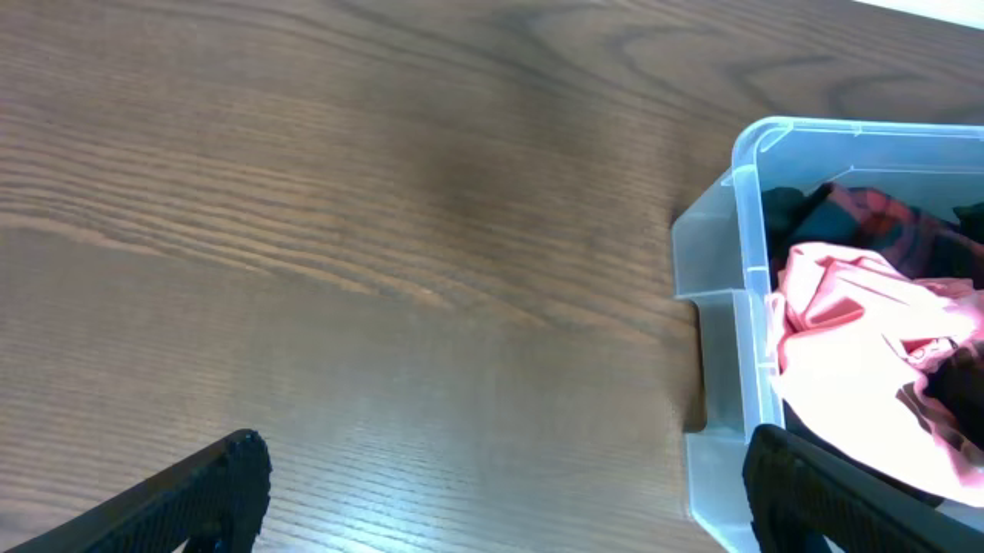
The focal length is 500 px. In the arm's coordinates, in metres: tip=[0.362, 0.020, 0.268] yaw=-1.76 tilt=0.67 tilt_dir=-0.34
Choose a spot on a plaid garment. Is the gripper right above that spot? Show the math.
Plaid garment: at (855, 217)
Where the gripper would land: (450, 399)
Offset right in the image: about 0.244 m
Offset up in the image: about 0.114 m
Image right, in the arm's axes = (cos(yaw), sin(yaw)) = (cos(-1.76), sin(-1.76)) = (-0.188, -0.982)
Image up, in the arm's axes = (-sin(yaw), cos(yaw)) = (0.982, -0.188)
Move = offset right * image right + offset up * image up = 0.244 * (-0.188, -0.982) + 0.114 * (0.982, -0.188) = (0.066, -0.261) m
Goal = tip + move = (0.362, 0.020) + (0.066, -0.261) = (0.428, -0.241) m
Length of the move = sqrt(0.066^2 + (-0.261)^2) = 0.269 m
Lined up (within 0.02 m)? 0.269 >= 0.02, so no
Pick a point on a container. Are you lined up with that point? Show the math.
Container: at (917, 162)
Where the gripper would land: (450, 399)
Offset right in the image: about 0.282 m
Offset up in the image: about 0.148 m
Image right, in the arm's axes = (cos(yaw), sin(yaw)) = (cos(-1.76), sin(-1.76)) = (-0.188, -0.982)
Image up, in the arm's axes = (-sin(yaw), cos(yaw)) = (0.982, -0.188)
Move = offset right * image right + offset up * image up = 0.282 * (-0.188, -0.982) + 0.148 * (0.982, -0.188) = (0.092, -0.305) m
Goal = tip + move = (0.362, 0.020) + (0.092, -0.305) = (0.454, -0.285) m
Length of the move = sqrt(0.092^2 + (-0.305)^2) = 0.319 m
Lined up (within 0.02 m)? 0.319 >= 0.02, so no
